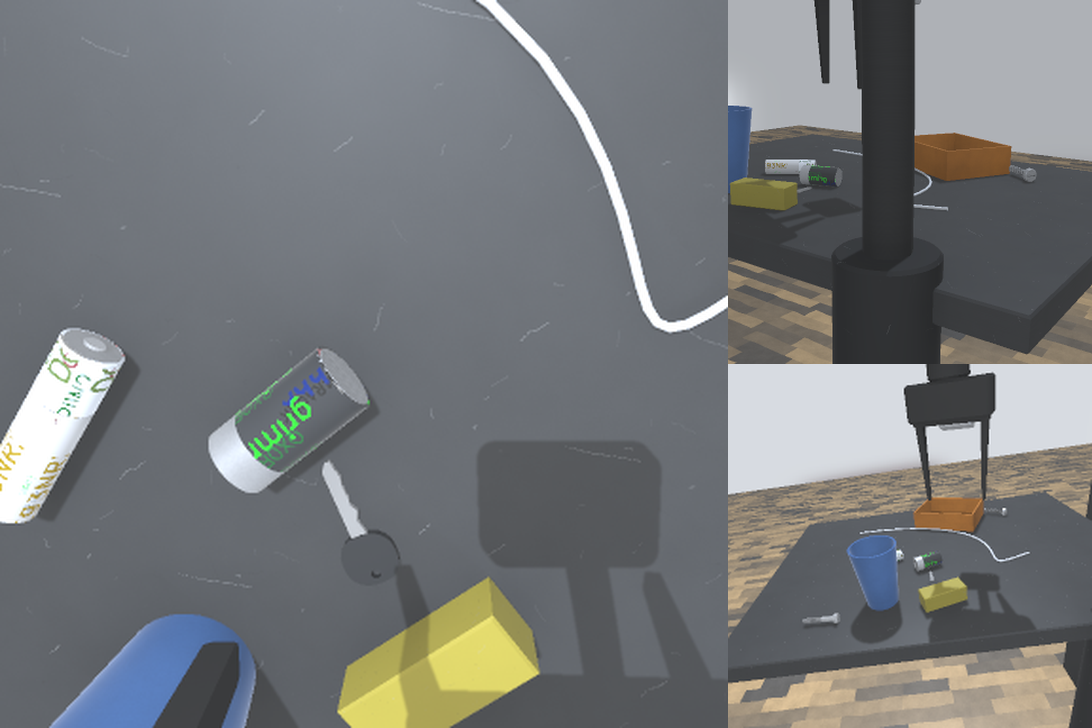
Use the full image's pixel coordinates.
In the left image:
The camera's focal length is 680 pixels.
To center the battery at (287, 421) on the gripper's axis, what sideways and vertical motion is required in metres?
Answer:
0.06m left / 0.00m up
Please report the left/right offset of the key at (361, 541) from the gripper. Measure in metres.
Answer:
0.04m left
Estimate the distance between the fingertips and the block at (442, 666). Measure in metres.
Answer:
approximately 0.14m
